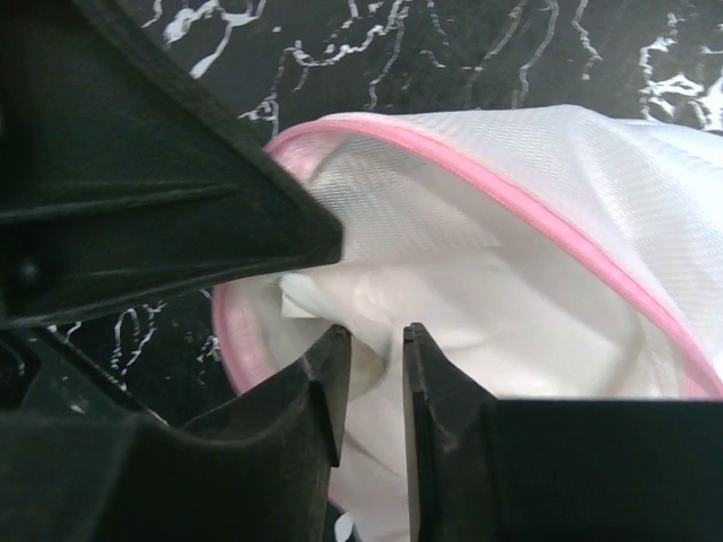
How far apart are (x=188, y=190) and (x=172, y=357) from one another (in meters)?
0.180

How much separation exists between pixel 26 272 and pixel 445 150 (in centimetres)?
9.2

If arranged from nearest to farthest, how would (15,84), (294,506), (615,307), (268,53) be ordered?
1. (294,506)
2. (15,84)
3. (615,307)
4. (268,53)

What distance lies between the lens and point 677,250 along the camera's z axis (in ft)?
0.451

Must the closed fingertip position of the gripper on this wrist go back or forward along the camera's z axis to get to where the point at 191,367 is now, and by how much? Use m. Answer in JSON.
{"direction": "forward", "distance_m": 0.116}

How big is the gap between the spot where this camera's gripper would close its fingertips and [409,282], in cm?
2.1

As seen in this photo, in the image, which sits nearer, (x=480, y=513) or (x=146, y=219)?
(x=480, y=513)

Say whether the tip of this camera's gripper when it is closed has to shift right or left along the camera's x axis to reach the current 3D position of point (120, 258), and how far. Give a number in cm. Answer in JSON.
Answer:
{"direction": "left", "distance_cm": 5.9}

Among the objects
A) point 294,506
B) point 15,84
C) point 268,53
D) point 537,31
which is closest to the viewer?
point 294,506

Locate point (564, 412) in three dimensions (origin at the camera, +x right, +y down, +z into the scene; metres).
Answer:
(0.014, 0.010, 0.032)

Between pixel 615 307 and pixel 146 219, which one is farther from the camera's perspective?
pixel 615 307

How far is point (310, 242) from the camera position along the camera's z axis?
0.134 meters

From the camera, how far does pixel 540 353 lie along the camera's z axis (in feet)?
0.541

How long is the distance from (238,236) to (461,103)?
14.4 centimetres

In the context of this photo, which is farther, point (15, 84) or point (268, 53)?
point (268, 53)

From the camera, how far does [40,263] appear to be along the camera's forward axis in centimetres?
10.7

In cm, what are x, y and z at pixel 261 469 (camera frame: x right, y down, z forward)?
(-1.0, 1.9, 4.9)

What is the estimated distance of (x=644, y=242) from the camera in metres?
0.137

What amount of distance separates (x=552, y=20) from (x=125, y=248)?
0.201m

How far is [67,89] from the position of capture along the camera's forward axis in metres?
0.097

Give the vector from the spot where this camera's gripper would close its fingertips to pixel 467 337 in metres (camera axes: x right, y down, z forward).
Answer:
(0.032, 0.004, 0.017)

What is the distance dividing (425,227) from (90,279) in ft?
0.277

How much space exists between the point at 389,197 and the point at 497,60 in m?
0.125

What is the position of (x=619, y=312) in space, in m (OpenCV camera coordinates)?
(0.083, 0.013, 0.150)

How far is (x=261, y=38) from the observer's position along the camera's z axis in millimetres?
256

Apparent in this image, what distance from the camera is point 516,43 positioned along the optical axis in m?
0.218

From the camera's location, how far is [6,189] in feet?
0.314
